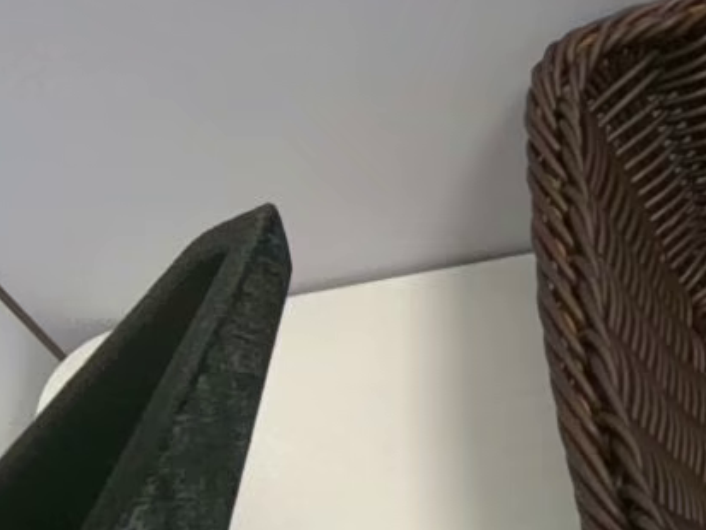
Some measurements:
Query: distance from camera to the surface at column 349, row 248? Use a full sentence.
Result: The surface at column 349, row 248 has a depth from the camera of 0.423 meters.
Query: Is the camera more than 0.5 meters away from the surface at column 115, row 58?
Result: No
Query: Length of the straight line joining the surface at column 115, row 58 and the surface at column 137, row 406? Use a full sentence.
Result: In the real scene, the surface at column 115, row 58 and the surface at column 137, row 406 are separated by 0.282 meters, point to point.
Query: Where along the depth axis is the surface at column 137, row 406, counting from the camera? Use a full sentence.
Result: The depth at the surface at column 137, row 406 is 0.096 meters.
